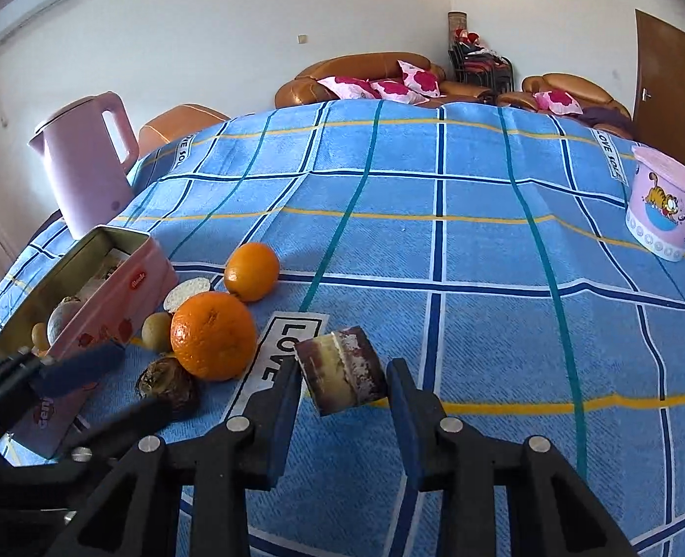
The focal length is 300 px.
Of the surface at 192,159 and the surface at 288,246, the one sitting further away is the surface at 192,159.
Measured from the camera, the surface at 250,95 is 81 in away.
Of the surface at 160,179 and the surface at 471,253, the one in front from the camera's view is the surface at 471,253.
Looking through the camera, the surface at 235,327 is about 6 in away.
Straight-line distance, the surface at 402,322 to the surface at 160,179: 16 in.
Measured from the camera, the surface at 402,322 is 6 in away.
